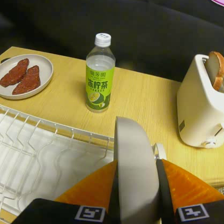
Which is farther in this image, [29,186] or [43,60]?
[43,60]

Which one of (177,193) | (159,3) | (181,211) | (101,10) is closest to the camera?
(181,211)

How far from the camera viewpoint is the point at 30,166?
0.305m

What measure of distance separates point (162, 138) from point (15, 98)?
1.252 ft

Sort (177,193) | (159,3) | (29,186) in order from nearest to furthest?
(177,193) < (29,186) < (159,3)

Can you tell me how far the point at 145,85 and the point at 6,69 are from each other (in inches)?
17.90

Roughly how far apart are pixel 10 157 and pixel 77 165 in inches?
5.65

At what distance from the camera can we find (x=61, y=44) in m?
0.580

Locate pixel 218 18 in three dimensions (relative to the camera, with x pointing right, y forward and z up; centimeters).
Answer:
(33.1, 40.4, 33.6)

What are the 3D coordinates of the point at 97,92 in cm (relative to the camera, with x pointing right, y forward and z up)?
(-3.1, 36.4, 4.7)

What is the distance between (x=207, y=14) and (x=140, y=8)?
0.217 meters

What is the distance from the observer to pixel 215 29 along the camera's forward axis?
17.25 inches

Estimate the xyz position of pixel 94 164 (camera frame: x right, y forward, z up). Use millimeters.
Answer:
(-37, 327, -118)

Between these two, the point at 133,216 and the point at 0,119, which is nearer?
the point at 133,216

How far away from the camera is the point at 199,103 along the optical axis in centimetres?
30.5

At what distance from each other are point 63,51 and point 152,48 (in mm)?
328

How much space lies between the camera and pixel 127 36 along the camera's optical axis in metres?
0.521

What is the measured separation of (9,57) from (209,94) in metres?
0.641

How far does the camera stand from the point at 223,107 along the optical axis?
26.8 cm

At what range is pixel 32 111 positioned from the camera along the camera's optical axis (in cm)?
40.2

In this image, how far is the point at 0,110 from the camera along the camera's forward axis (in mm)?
368

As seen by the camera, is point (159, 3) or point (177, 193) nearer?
point (177, 193)

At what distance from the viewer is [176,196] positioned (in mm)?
86
